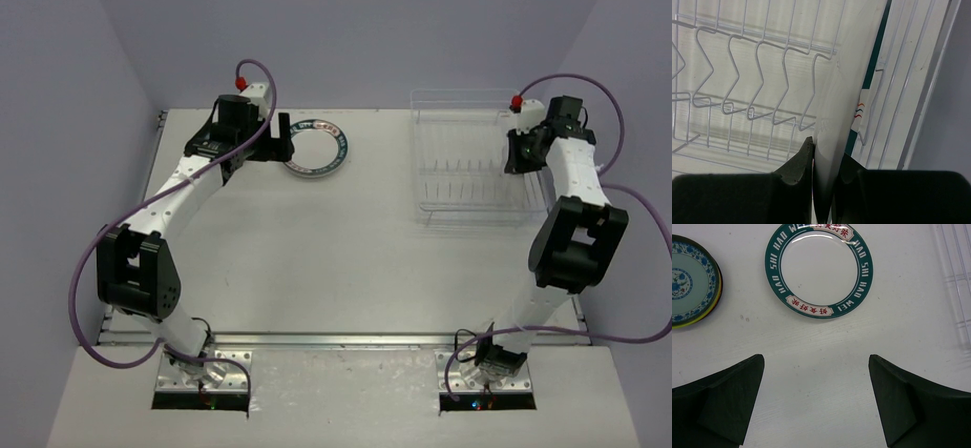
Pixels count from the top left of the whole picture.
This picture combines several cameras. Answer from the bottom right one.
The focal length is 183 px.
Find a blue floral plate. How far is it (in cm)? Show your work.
Pixel: (688, 287)
Endpoints: (695, 242), (695, 319)
Span in pixels = 319 - 242 = 77 px
True span ≈ 12.9 cm
Distance from the camera = focal length · true span / span in pixels = 183 · 12.9 / 77 = 30.7 cm
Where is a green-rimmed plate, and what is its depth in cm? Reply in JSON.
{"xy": [819, 270], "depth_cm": 36.4}
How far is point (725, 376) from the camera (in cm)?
9.6
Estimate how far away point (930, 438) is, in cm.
7.0
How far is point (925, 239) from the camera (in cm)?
41.4
